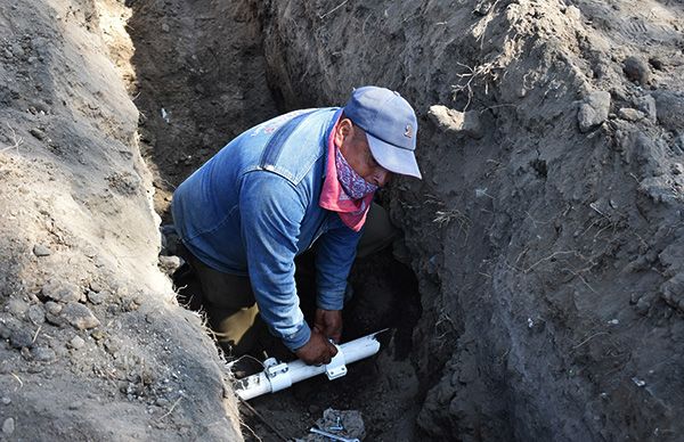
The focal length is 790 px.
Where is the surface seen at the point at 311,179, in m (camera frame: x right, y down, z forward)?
(-0.14, -0.19, 3.68)

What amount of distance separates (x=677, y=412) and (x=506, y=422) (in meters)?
0.91

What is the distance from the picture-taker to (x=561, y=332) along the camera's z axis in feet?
11.3

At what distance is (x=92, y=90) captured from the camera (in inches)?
176

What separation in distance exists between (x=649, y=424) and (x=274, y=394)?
2.15 metres

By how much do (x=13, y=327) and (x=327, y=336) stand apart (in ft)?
6.68

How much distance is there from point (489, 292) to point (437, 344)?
0.50 metres

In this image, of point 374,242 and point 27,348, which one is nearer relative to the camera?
point 27,348

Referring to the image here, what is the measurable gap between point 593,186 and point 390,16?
1876mm

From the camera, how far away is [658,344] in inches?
121

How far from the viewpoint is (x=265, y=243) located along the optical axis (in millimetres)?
3709

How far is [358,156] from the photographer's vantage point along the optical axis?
3.62m

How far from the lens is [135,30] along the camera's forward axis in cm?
631

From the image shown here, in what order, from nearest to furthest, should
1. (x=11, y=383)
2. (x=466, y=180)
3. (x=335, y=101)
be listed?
(x=11, y=383) < (x=466, y=180) < (x=335, y=101)

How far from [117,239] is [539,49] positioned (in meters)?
2.28

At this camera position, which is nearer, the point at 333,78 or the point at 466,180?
the point at 466,180

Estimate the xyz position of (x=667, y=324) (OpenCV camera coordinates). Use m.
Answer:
(1.28, 0.40, 3.10)

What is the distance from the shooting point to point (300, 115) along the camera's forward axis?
13.0 feet

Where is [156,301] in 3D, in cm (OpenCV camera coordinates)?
(-78, 34, 332)

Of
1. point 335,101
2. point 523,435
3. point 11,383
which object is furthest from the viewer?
point 335,101

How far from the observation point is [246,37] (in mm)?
6406

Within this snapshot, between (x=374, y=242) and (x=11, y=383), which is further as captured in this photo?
(x=374, y=242)

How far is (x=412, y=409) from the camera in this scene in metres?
4.27
